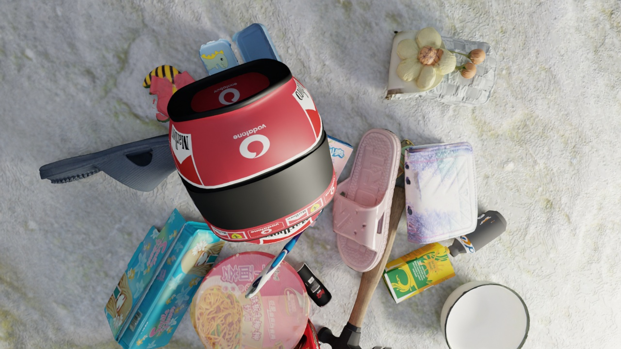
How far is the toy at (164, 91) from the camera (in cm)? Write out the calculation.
Endpoints: (187, 72), (156, 119)
True size ≈ 9.0 cm
Apparent size = √((187 − 156)² + (119 − 72)²) = 56 px
Focal length ≈ 450 px
Depth = focal length × true size / apparent size = 450 × 9.0 / 56 = 72.3 cm
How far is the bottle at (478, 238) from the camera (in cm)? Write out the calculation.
Endpoints: (452, 256), (502, 215)
True size ≈ 11.5 cm
Apparent size = √((502 − 452)² + (256 − 215)²) = 65 px
Depth = focal length × true size / apparent size = 450 × 11.5 / 65 = 79.6 cm
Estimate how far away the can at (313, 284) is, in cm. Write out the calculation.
Endpoints: (296, 265), (327, 304)
True size ≈ 8.5 cm
Apparent size = √((327 − 296)² + (304 − 265)²) = 50 px
Depth = focal length × true size / apparent size = 450 × 8.5 / 50 = 76.5 cm
